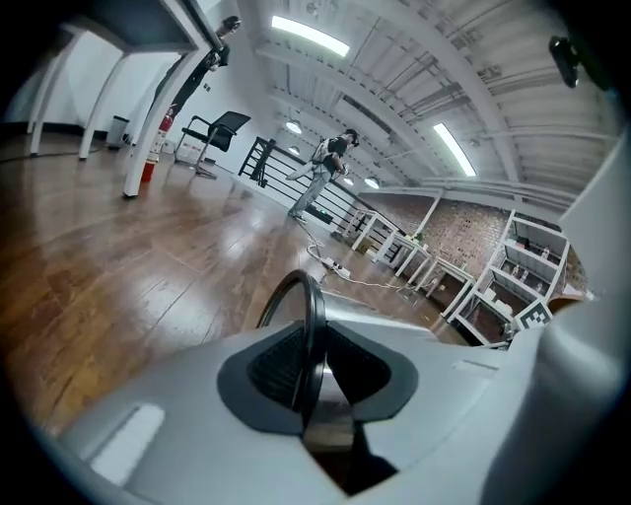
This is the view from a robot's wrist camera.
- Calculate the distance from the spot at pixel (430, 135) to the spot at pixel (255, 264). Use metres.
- around 4.01 m
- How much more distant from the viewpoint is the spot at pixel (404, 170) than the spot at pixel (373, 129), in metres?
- around 1.32 m
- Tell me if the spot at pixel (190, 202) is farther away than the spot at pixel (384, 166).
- no
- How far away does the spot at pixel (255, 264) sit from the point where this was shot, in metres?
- around 0.56 m
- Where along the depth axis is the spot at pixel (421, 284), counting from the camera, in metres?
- around 2.32 m
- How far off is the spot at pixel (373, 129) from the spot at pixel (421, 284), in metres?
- around 3.58 m
